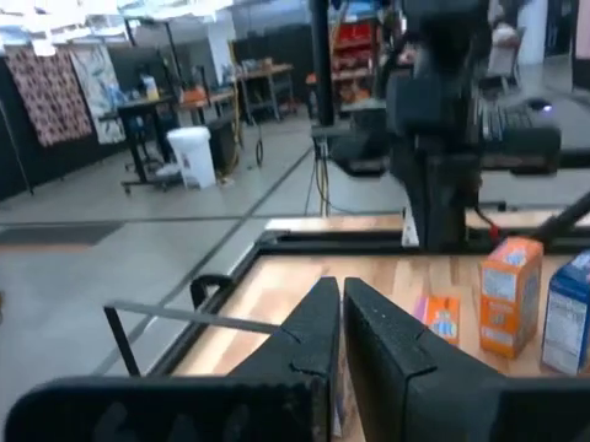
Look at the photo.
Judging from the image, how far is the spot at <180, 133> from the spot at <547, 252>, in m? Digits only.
4.10
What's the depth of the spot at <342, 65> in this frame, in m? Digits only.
5.08
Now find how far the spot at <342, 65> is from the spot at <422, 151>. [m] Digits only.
5.15
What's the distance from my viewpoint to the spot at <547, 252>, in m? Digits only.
0.64
